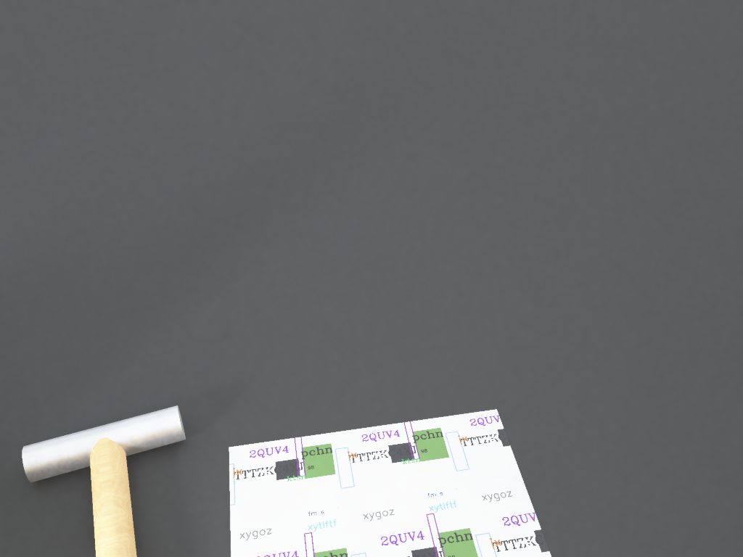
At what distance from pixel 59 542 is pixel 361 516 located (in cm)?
20.6

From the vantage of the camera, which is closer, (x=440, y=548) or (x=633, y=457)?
(x=440, y=548)

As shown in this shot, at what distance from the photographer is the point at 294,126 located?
90.5 cm

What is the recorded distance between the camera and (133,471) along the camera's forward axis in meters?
0.529

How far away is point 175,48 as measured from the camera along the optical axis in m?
1.084

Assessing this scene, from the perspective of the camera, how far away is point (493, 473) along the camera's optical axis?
0.524 meters

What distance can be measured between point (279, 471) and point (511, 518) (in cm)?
16.9

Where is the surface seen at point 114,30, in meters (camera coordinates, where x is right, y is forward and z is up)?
(-0.410, 1.141, 0.396)

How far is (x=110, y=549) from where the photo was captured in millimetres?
456

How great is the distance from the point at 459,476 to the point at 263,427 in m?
0.155

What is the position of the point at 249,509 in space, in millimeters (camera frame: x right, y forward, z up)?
(-85, 504, -163)

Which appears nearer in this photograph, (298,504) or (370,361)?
(298,504)

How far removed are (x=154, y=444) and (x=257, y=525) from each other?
101 mm

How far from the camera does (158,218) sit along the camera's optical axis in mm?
762

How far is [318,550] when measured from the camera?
0.481m

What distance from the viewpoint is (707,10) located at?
3.849ft

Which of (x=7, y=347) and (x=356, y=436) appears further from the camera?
(x=7, y=347)

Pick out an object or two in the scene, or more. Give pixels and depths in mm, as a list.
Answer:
- hammer [106,469]: 500 mm
